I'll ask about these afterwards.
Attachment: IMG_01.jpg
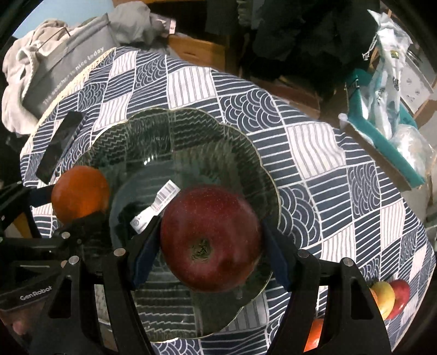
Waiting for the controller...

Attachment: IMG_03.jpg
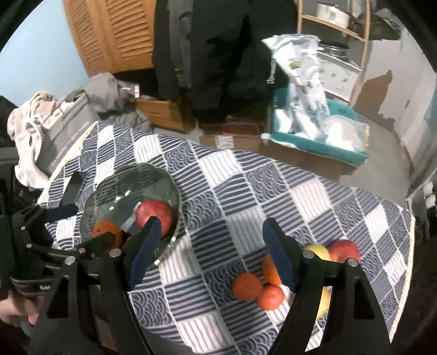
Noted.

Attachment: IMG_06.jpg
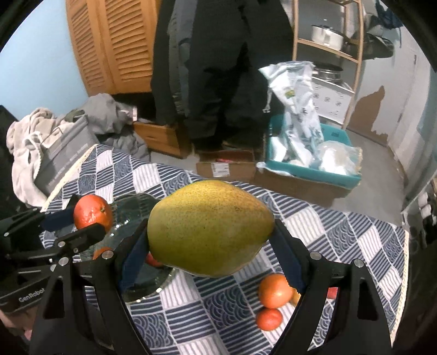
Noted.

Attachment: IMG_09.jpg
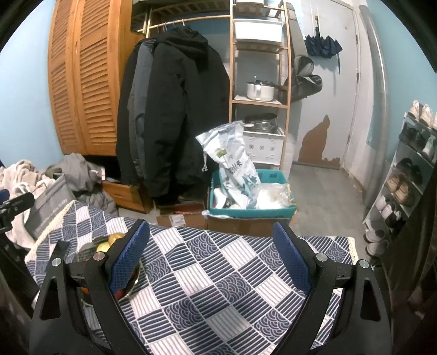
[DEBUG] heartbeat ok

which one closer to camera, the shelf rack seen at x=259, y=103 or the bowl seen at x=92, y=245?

the bowl

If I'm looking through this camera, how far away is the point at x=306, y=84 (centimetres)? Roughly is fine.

65 cm

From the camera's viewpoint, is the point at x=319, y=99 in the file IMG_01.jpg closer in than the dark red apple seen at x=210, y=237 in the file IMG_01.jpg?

no

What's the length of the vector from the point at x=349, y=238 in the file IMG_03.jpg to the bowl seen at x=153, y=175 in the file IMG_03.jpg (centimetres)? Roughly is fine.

46 cm

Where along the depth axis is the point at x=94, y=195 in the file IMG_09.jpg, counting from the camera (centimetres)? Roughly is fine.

89 cm

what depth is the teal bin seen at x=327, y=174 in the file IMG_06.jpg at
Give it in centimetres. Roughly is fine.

43 cm

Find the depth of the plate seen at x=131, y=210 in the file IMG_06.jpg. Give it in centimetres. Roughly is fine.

38 cm

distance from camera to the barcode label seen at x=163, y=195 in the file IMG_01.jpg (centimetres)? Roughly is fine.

19 cm

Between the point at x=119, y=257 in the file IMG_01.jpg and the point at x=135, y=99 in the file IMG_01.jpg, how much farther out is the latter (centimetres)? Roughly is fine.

17 cm

